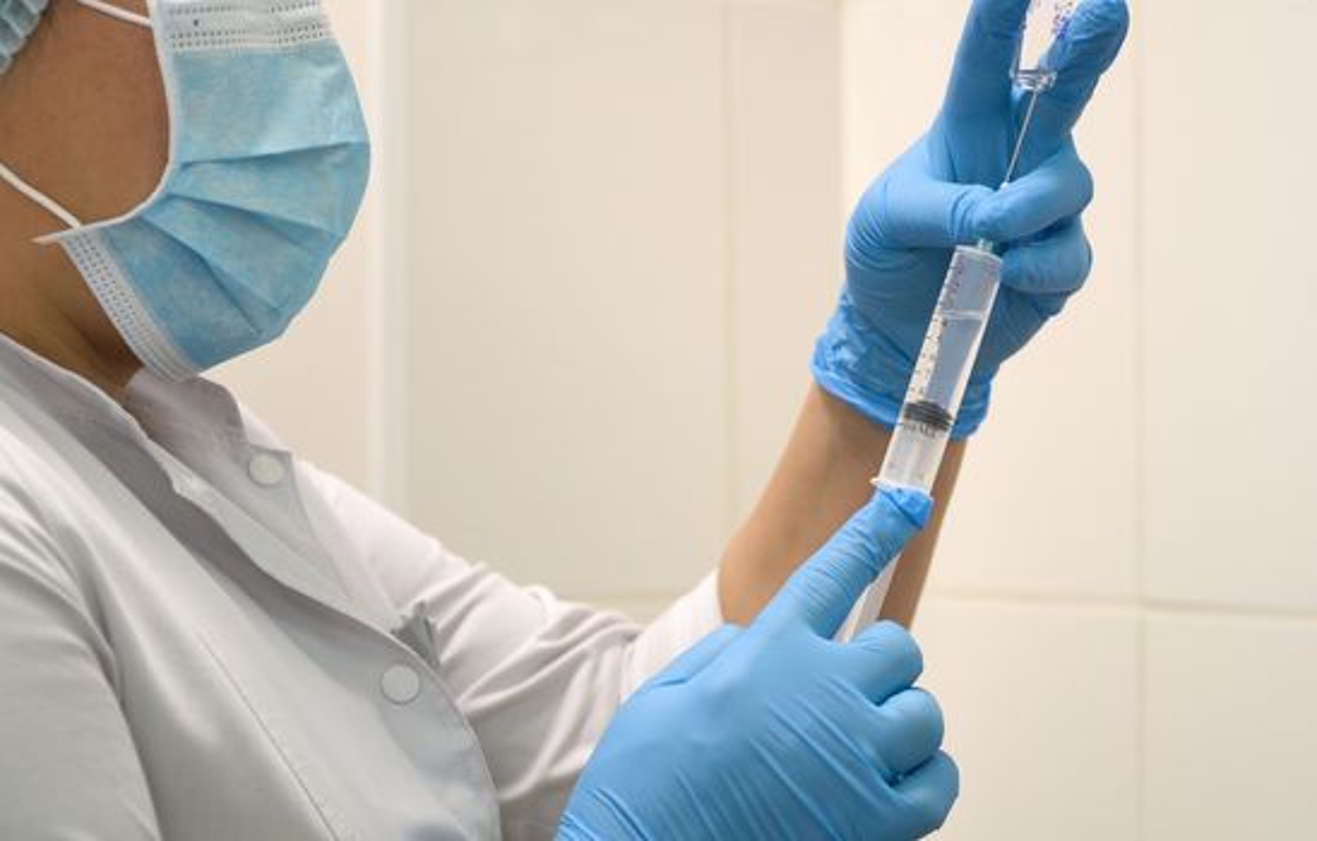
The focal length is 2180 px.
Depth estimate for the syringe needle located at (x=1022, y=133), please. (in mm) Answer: Close to 804 millimetres.
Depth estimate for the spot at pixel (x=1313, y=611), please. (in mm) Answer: Close to 878 millimetres.
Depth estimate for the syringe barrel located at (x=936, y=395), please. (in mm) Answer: Close to 792 millimetres.
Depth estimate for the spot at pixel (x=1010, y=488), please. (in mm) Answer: Close to 1041 millimetres.
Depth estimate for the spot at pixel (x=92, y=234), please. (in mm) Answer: Close to 845 millimetres.
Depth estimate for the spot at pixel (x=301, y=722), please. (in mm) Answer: Close to 821 millimetres.
